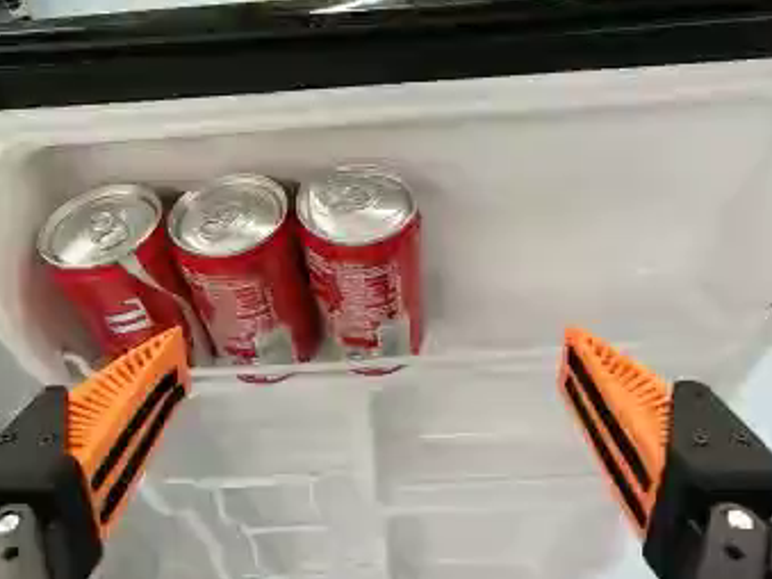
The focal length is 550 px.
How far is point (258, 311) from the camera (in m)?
0.249
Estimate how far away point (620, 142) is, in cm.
25.5
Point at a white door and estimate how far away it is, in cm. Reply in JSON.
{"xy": [643, 172], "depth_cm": 26.7}
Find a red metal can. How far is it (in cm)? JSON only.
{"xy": [365, 267], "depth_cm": 23.0}
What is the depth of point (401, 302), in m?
0.255
